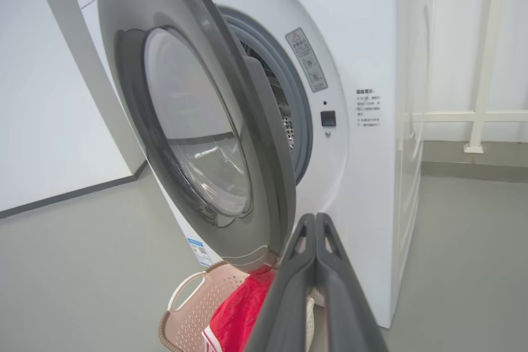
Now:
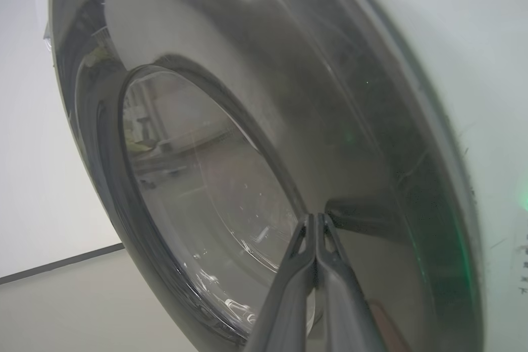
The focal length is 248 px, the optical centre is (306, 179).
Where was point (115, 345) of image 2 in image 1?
[117, 249]
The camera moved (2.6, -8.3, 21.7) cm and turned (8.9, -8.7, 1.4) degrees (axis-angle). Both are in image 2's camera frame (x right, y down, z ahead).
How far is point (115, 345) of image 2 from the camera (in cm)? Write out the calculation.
Match in image 1: (117, 249)
Lens distortion: too large to triangulate
Estimated depth ≈ 70.8 cm
